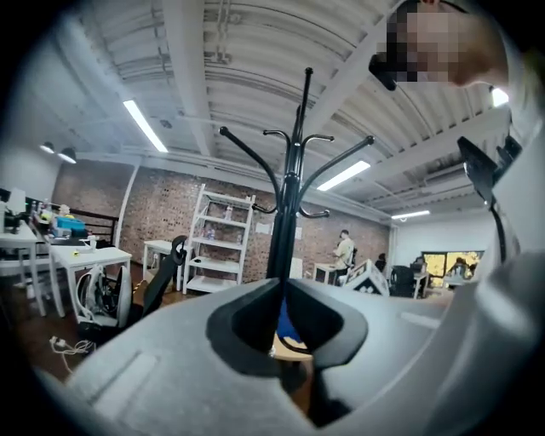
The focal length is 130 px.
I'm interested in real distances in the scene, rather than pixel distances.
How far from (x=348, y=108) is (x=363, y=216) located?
343.3 cm

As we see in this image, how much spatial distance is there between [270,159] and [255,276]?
253.5 centimetres

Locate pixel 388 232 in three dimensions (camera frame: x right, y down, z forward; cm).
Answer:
(439.1, 66.1, 413.1)

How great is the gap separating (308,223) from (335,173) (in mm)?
1342

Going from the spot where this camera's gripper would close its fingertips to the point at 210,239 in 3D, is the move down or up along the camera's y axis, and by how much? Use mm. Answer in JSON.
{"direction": "down", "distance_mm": 344}

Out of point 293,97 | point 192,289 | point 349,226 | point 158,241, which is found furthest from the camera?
point 349,226

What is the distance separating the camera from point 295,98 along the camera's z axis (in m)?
1.215

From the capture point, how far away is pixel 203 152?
6.640ft

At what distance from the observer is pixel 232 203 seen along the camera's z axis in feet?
8.258

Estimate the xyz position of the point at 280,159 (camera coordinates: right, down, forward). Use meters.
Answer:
(0.063, -1.196, 2.577)

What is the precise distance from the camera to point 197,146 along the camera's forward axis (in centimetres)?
235.1

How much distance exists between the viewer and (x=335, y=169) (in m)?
2.466

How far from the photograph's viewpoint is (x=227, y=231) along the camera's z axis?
100.71 inches

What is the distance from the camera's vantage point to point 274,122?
5.383ft

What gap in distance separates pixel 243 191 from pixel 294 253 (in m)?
1.841

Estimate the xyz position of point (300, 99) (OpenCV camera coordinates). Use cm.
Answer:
(27.1, -141.3, 121.8)

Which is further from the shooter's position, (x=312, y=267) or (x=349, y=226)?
(x=349, y=226)

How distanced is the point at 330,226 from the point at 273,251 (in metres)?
3.362

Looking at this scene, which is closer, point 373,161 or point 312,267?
point 373,161

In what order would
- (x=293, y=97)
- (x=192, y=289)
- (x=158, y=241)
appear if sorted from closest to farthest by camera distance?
(x=293, y=97)
(x=192, y=289)
(x=158, y=241)

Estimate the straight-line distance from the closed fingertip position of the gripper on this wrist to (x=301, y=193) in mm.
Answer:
223

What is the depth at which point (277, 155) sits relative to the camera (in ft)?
8.035

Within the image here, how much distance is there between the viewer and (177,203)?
2.332 meters

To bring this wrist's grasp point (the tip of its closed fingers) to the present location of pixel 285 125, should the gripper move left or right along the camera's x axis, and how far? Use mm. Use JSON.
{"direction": "right", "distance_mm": 112}

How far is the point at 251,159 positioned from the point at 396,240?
5401 millimetres

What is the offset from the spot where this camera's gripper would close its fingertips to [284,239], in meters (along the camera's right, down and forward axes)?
(0.008, 0.000, 0.176)

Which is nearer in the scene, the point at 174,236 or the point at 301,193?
the point at 301,193
